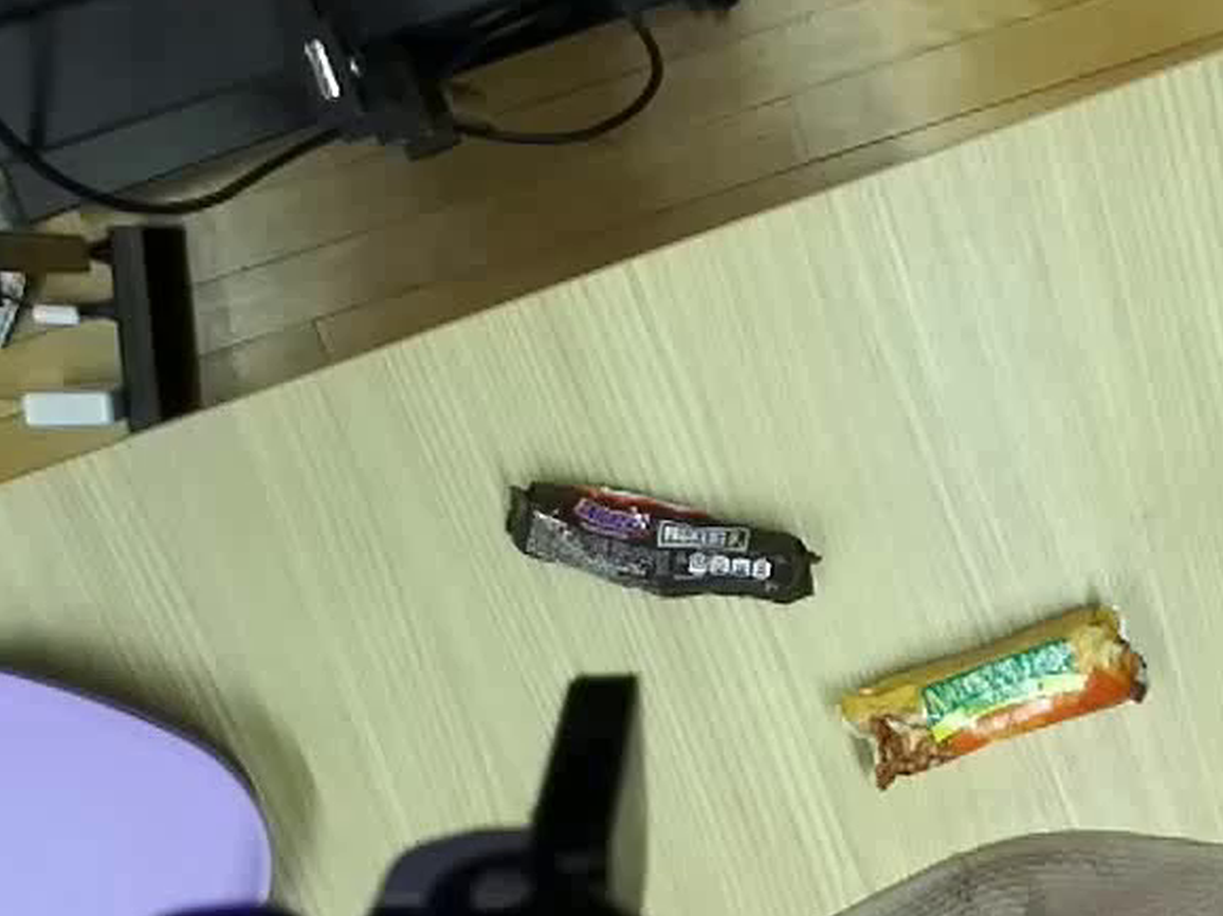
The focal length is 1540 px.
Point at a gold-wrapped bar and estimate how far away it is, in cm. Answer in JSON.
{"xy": [997, 697], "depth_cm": 64.9}
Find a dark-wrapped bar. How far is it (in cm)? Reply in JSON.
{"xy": [663, 540], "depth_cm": 62.7}
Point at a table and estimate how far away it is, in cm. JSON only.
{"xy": [1054, 295], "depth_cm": 63.9}
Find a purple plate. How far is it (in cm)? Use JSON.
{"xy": [20, 866], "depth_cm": 66.4}
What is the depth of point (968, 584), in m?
0.66
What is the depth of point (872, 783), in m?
0.68
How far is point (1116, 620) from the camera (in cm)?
65.5
